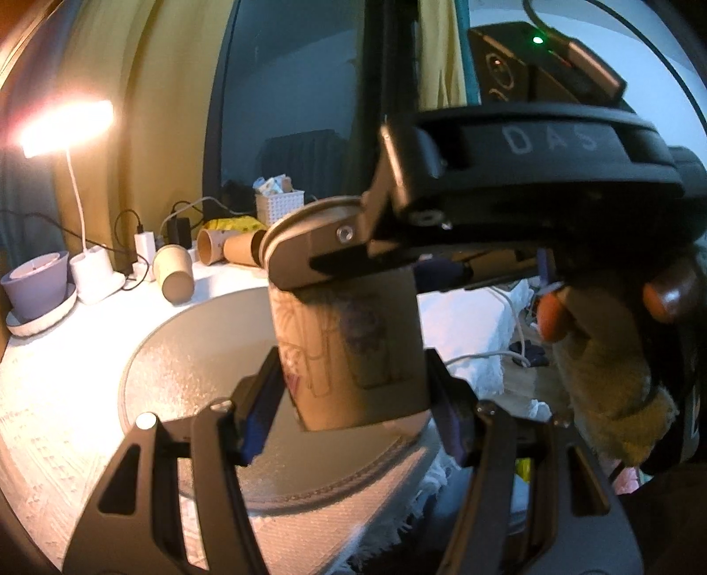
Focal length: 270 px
Question: How much distance separates the camera from the spot at pixel 299,449, in cm? No need to be exact. Number only.
Answer: 16

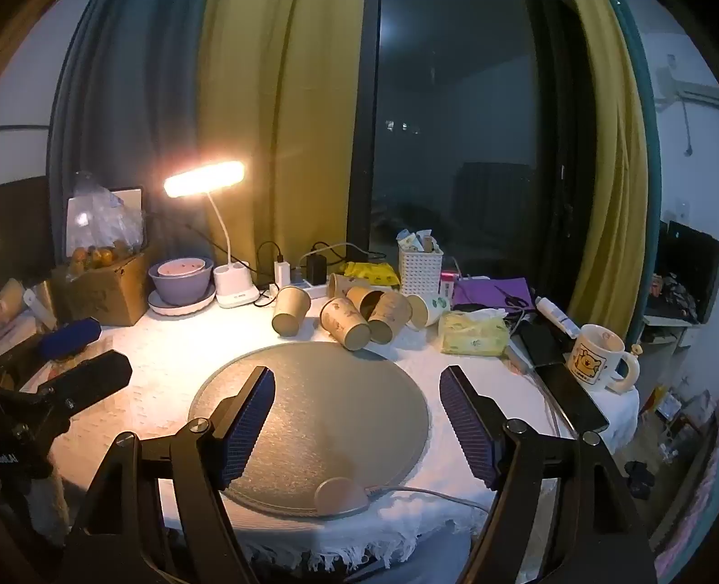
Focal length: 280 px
Question: How much distance separates the camera from the spot at pixel 386,435, in cm? No need to be exact. Number only.
Answer: 30

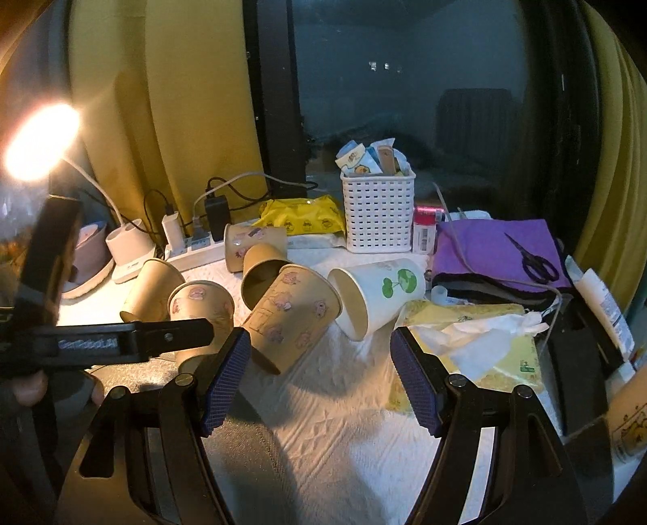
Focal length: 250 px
Question: How much distance separates the camera from the spot at pixel 417,96, in cm? No need to be exact. Number only.
Answer: 42

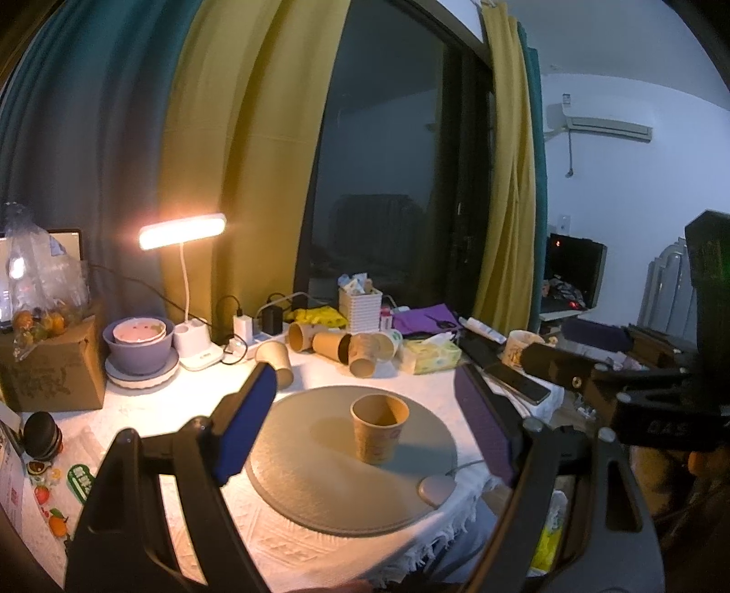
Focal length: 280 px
Question: How much distance separates the camera from the spot at pixel 276,193, in cm? No need to be exact. Number only.
Answer: 59

